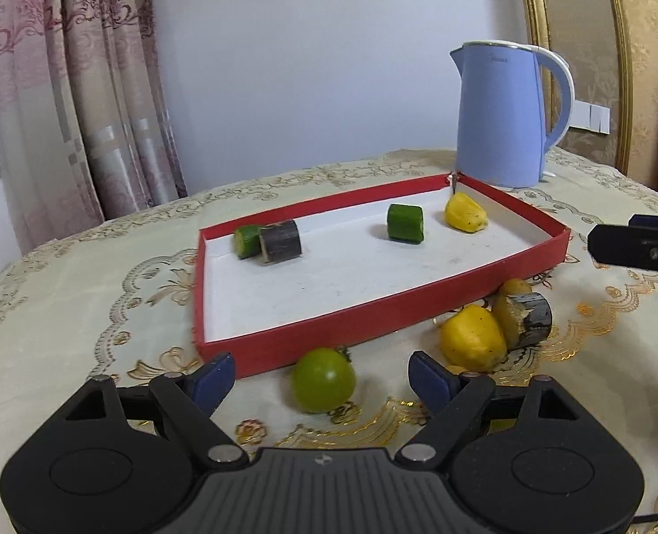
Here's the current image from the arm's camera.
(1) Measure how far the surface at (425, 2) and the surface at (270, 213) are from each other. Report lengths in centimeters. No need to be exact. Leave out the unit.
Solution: 95
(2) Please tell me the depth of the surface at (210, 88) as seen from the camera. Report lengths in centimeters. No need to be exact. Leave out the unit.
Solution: 101
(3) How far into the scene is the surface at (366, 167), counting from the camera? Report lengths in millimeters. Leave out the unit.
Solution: 562
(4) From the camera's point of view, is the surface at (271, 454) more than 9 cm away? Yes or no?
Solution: No
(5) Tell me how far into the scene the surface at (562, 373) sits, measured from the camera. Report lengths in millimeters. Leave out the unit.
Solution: 164
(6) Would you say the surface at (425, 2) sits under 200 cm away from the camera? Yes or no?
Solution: Yes
